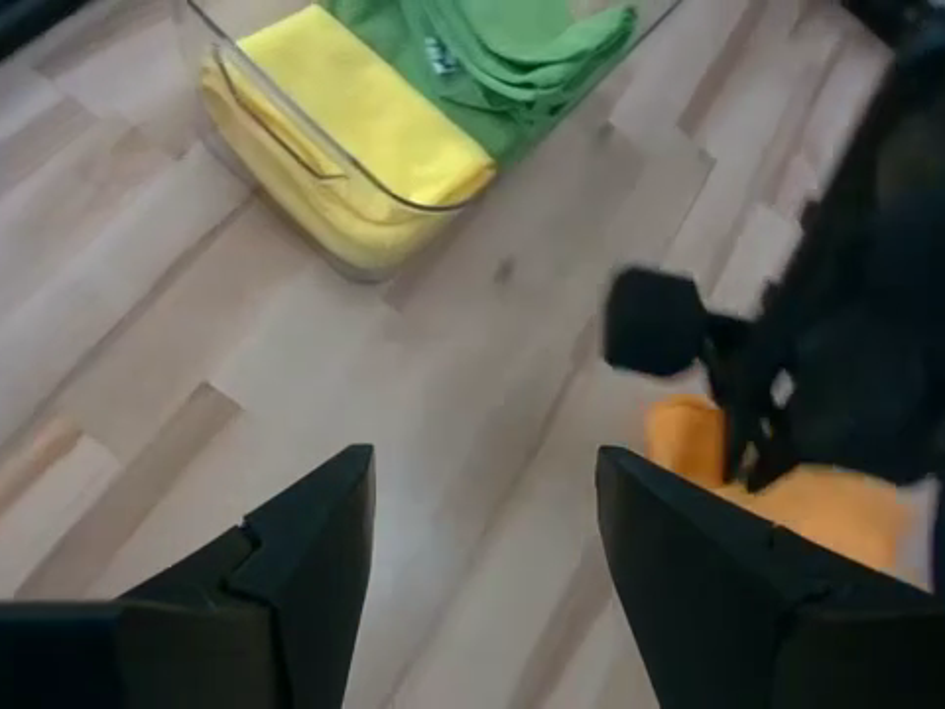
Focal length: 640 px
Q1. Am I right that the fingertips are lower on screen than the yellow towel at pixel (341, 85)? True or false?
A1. true

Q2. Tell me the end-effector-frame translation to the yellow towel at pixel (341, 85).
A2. 0.059 meters to the left; 0.078 meters up; 0.282 meters forward

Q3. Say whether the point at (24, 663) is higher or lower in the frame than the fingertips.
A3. lower

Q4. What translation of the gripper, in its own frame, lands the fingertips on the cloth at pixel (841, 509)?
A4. 0.258 meters to the right; 0.177 meters down; 0.259 meters forward

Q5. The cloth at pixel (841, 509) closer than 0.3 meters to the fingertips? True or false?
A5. false

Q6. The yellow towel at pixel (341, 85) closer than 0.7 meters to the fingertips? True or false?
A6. true

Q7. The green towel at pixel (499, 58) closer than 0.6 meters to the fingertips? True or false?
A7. true

